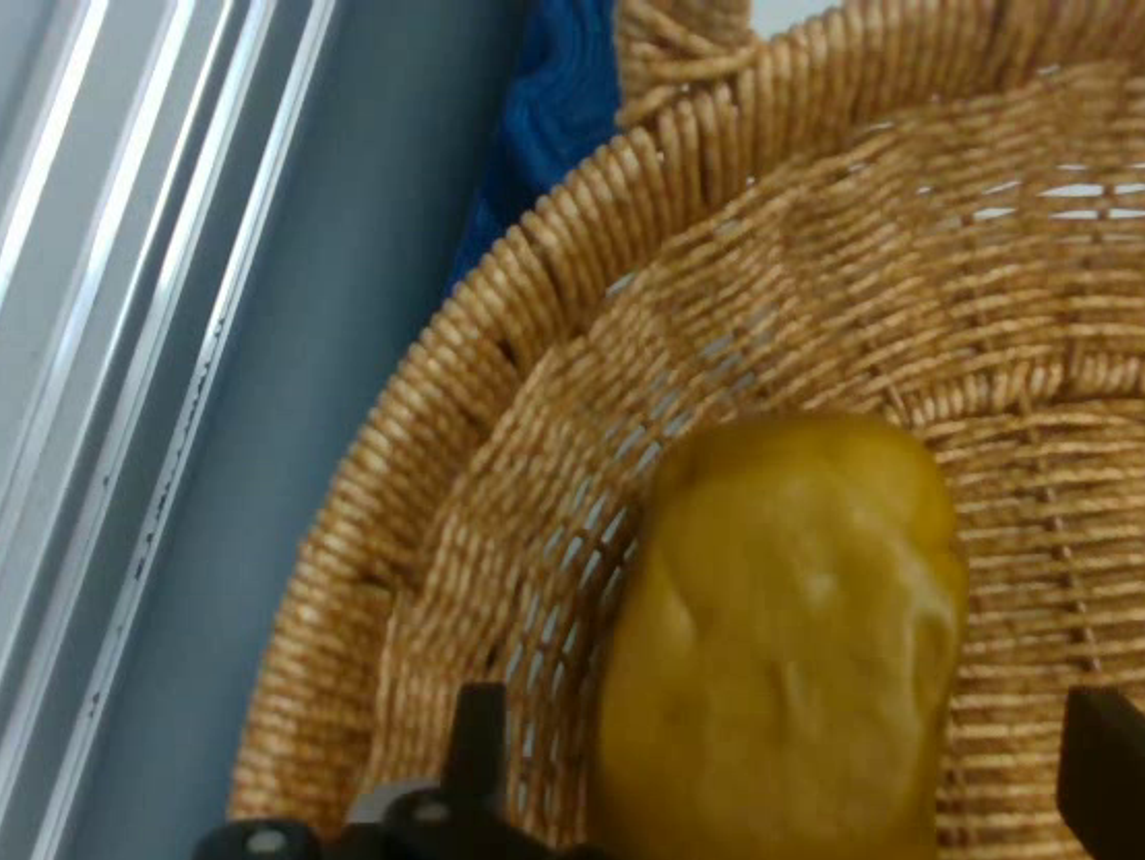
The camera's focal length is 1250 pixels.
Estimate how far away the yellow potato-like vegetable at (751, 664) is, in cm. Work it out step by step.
Real size ≈ 5.1 cm
Opposite edges: (602, 650), (952, 683)
Size in pixels = √((952 - 602)² + (683 - 650)²) = 352 px
Distance = focal length × real size / size in pixels = 1250 × 5.1 / 352 = 18.1 cm
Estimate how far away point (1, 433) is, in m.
0.329
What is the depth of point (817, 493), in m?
0.185
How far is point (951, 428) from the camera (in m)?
0.223
